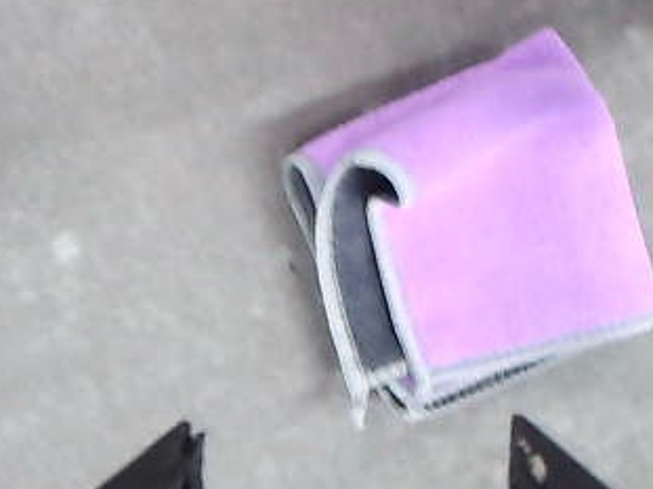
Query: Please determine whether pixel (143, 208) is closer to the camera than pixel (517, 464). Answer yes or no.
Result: no
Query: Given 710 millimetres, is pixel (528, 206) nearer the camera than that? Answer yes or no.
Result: yes
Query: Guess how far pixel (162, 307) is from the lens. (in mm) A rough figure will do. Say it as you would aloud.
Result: three hundred forty millimetres
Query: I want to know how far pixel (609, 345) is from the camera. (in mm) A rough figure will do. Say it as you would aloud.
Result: three hundred eighty-nine millimetres
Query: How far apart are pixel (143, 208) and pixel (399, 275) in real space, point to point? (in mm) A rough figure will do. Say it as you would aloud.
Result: ninety-five millimetres
